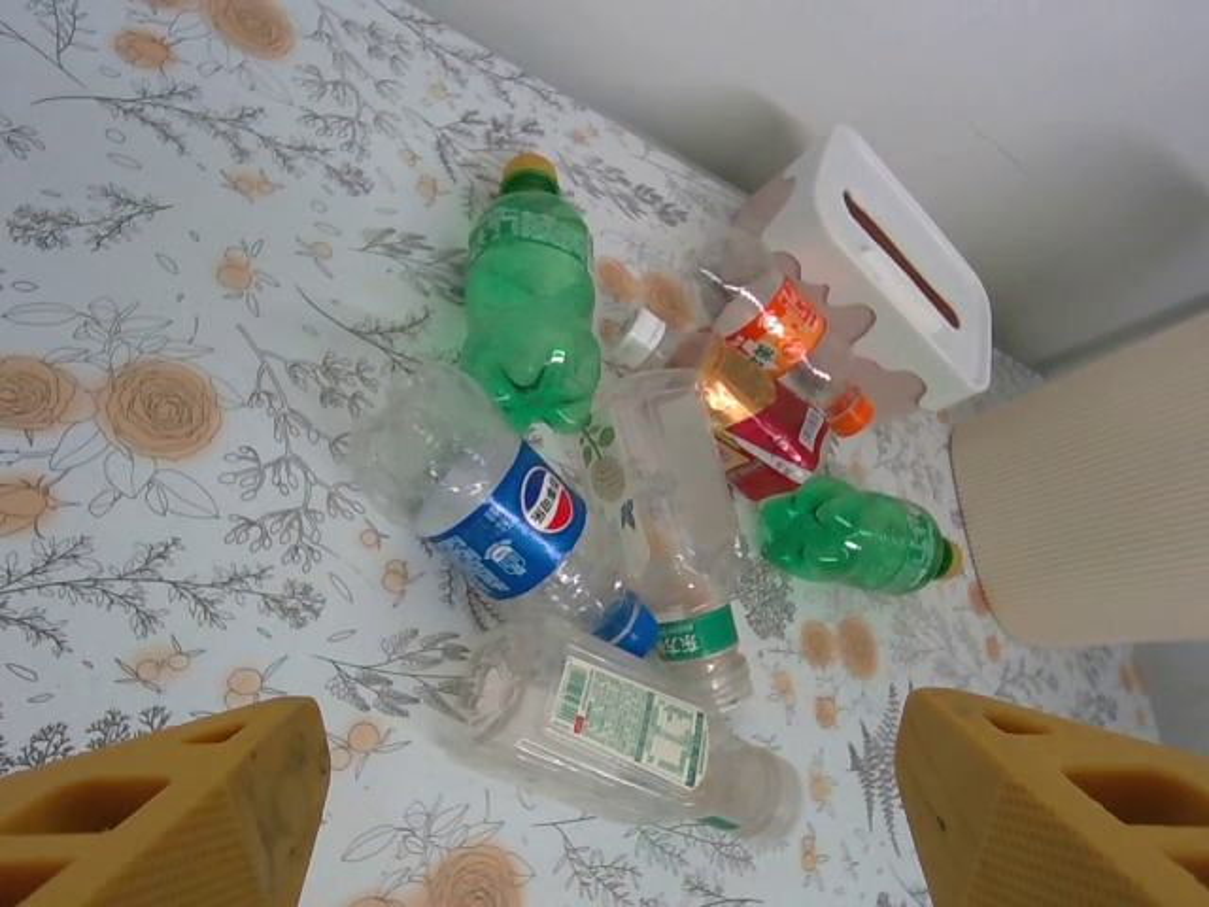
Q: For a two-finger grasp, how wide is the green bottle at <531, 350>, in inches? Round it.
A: 2 in
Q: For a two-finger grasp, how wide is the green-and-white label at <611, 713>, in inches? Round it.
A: 1 in
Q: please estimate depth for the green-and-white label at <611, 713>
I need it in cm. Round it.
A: 28 cm
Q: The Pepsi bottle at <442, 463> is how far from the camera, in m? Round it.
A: 0.27 m
